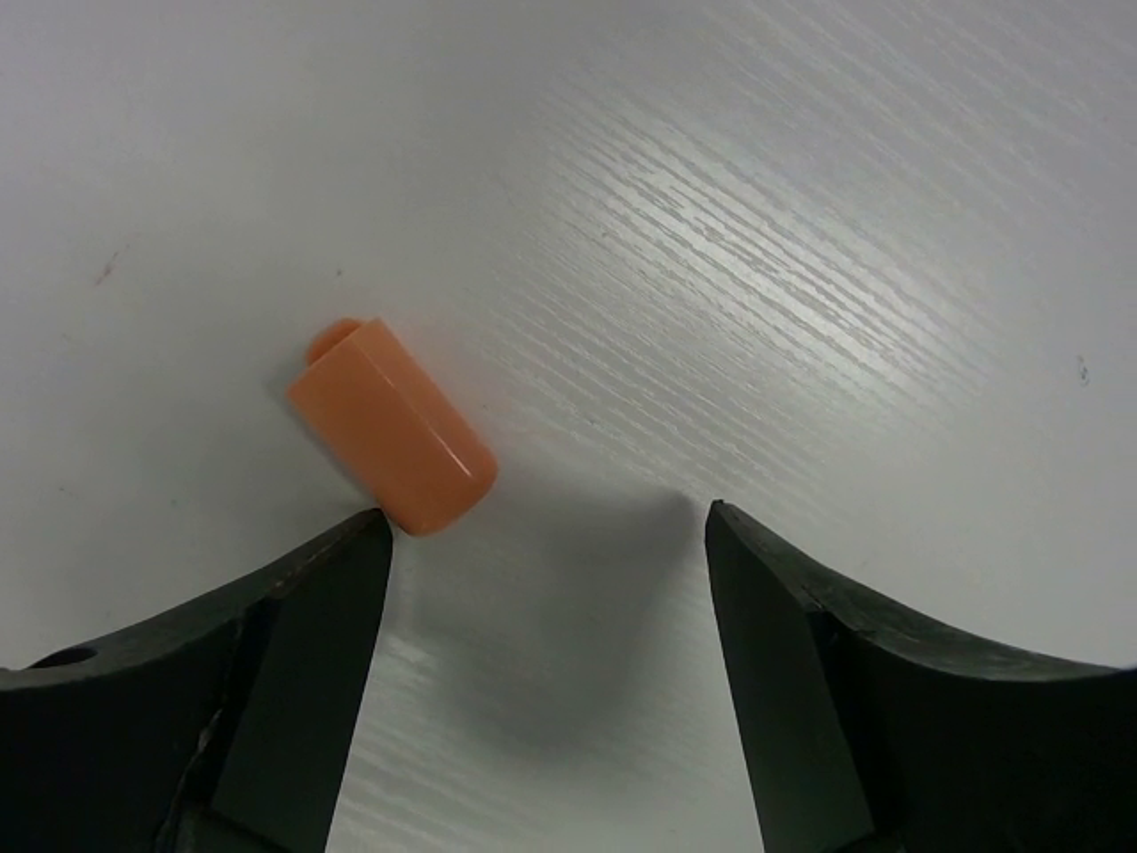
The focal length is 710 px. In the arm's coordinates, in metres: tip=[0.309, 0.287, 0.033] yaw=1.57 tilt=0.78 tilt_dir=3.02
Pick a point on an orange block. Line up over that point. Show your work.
Orange block: pixel (365, 395)
Where the gripper would land: (546, 519)
Gap right in the picture ≈ -0.035 m
Gap up in the picture ≈ 0.028 m
Picture right, in the arm's axes = (cos(yaw), sin(yaw)) = (cos(1.57), sin(1.57)) = (0.001, 1.000)
Picture up, in the arm's axes = (-sin(yaw), cos(yaw)) = (-1.000, 0.001)
Move = gap right * picture right + gap up * picture up = -0.035 * (0.001, 1.000) + 0.028 * (-1.000, 0.001) = (-0.028, -0.035) m
New position = tip + move = (0.309, 0.287) + (-0.028, -0.035) = (0.281, 0.252) m
Distance to move = sqrt((-0.028)^2 + (-0.035)^2) = 0.045 m
Lined up before the move (within 0.02 m)? 0.045 >= 0.02, so no
